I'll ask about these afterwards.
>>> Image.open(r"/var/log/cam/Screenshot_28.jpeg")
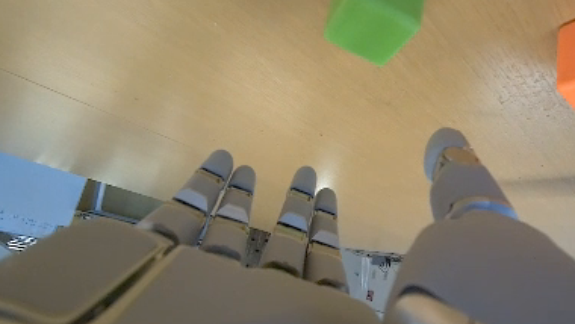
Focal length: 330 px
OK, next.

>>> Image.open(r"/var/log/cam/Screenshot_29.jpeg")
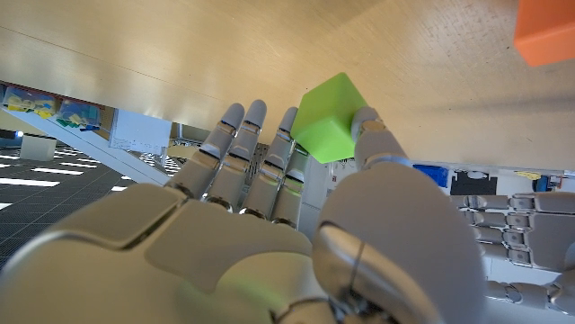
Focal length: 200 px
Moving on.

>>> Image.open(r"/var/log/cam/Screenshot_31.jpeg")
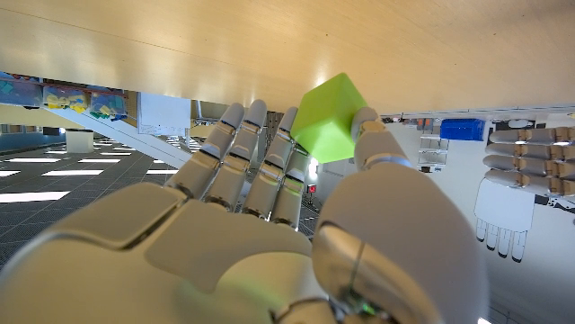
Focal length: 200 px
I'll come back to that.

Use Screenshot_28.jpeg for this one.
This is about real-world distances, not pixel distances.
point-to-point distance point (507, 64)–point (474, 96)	4.5 centimeters
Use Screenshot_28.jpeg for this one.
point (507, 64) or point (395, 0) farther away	point (507, 64)
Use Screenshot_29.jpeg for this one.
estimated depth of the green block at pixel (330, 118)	13.7 centimeters
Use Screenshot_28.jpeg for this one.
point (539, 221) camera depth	51.4 centimeters
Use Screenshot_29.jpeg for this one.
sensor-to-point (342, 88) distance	14.8 centimeters
